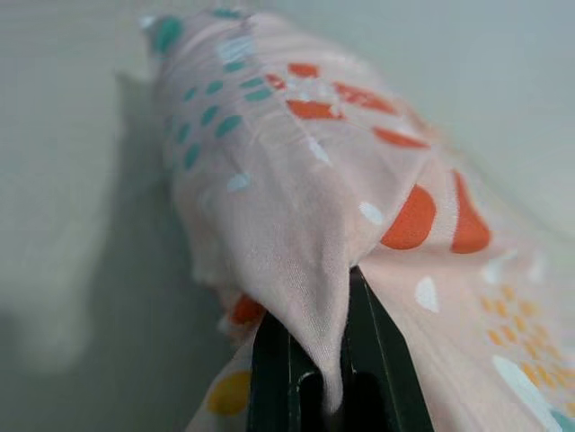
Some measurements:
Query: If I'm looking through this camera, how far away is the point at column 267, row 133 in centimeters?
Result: About 13.4 centimeters.
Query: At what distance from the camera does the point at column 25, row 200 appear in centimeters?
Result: About 30.9 centimeters.
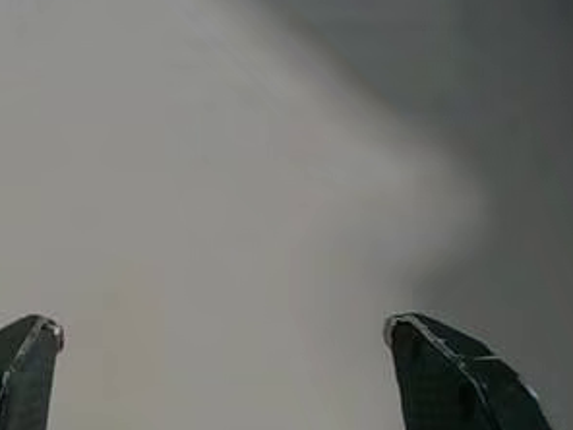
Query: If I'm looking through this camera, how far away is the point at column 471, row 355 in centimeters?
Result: About 9.5 centimeters.
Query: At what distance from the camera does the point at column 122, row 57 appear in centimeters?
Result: About 35.0 centimeters.
